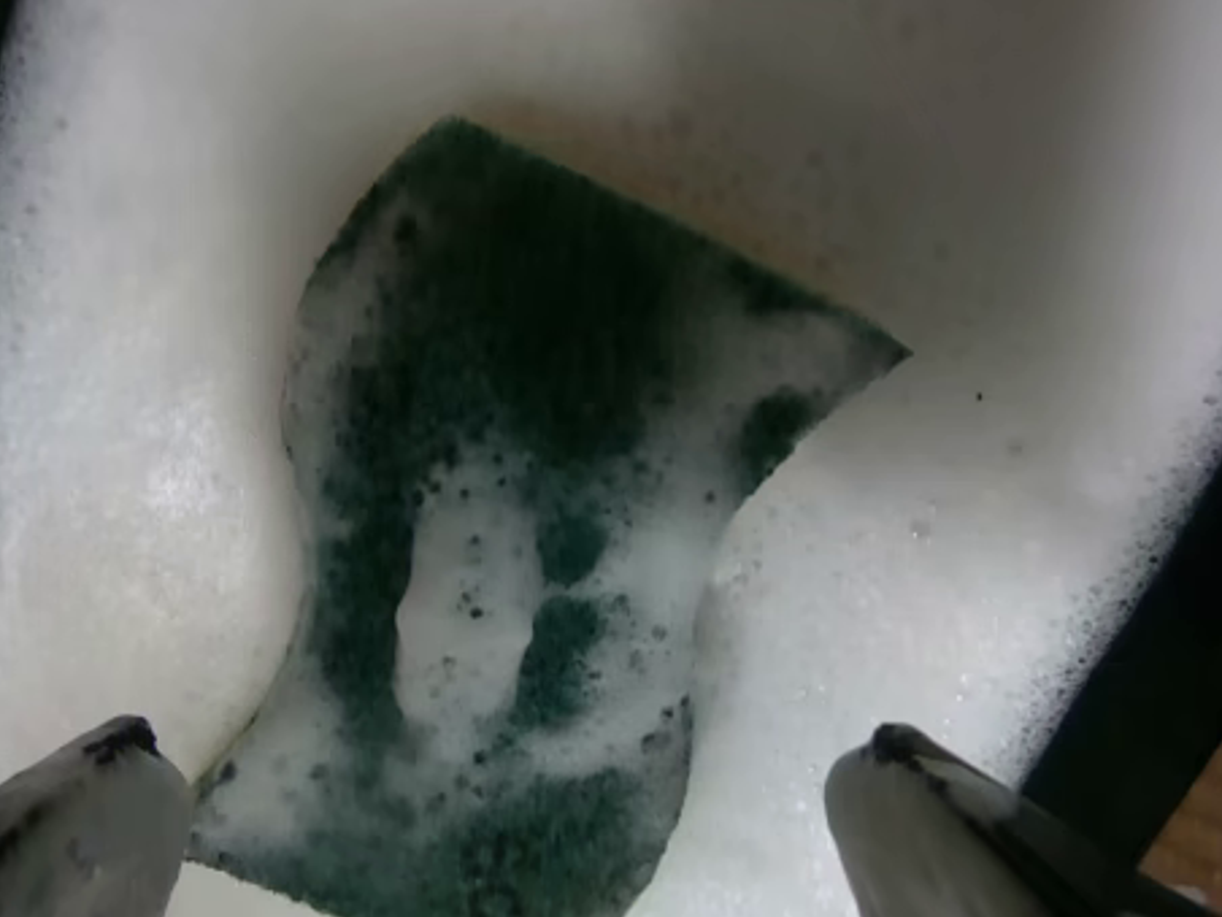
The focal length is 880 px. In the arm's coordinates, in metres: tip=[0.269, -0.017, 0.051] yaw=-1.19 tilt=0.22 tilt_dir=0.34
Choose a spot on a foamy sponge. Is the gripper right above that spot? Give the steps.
Foamy sponge: pixel (504, 593)
Spot straight below the gripper: (500, 669)
Error right in the image ~ 0.000 m
Error up in the image ~ 0.011 m
Image right, in the arm's axes = (cos(yaw), sin(yaw)) = (cos(-1.19), sin(-1.19)) = (0.372, -0.928)
Image up, in the arm's axes = (-sin(yaw), cos(yaw)) = (0.928, 0.372)
Move = error right * image right + error up * image up = 0.000 * (0.372, -0.928) + 0.011 * (0.928, 0.372) = (0.010, 0.004) m
Target = tip + move = (0.269, -0.017) + (0.010, 0.004) = (0.279, -0.013) m
Distance to move = sqrt(0.010**2 + 0.004**2) = 0.011 m
Lined up (within 0.02 m)? 0.011 < 0.02, so yes
